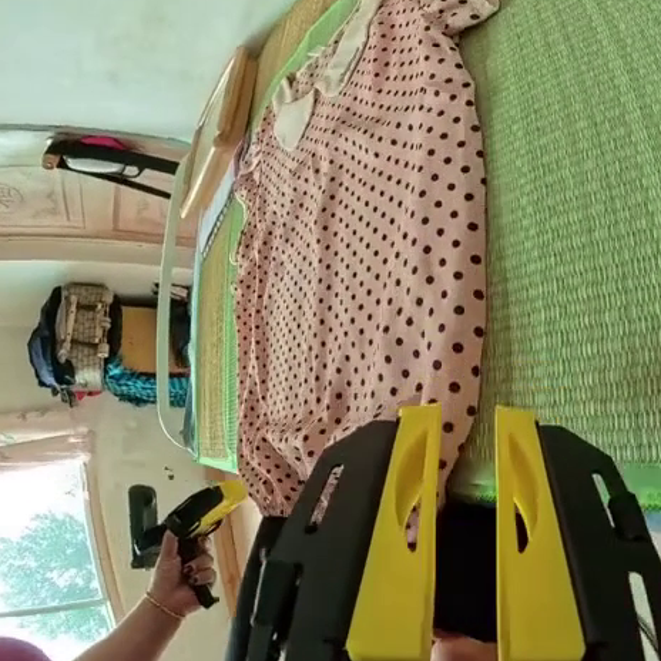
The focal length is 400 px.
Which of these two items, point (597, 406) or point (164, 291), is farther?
point (164, 291)

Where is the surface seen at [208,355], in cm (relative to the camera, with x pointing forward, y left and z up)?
(99.6, 30.2, -5.1)

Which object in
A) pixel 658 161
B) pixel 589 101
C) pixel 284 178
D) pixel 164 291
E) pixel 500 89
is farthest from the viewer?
pixel 164 291

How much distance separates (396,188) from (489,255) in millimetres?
148

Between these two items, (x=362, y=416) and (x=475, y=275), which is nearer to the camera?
(x=475, y=275)

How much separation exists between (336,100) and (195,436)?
34.92 inches

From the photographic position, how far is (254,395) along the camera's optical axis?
619 millimetres

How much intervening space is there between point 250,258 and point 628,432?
2.183 feet

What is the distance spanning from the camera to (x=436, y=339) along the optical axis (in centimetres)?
25.0

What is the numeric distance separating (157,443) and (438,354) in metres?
3.314

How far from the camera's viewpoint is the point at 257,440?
525 mm

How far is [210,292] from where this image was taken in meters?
1.031

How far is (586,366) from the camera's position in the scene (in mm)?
171

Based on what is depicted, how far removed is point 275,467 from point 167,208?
1.728m

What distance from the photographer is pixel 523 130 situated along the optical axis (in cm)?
23.7

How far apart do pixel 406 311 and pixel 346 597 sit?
0.244 m

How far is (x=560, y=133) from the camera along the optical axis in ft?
0.688

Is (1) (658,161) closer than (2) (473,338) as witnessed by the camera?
Yes

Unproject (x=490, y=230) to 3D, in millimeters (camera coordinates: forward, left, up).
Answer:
(247, -100, 70)

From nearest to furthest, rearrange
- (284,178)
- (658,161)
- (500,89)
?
(658,161) → (500,89) → (284,178)

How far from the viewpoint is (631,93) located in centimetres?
17.1

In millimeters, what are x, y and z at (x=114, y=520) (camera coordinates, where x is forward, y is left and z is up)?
(2879, 1864, -1376)

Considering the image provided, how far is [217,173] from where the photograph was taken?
984 millimetres
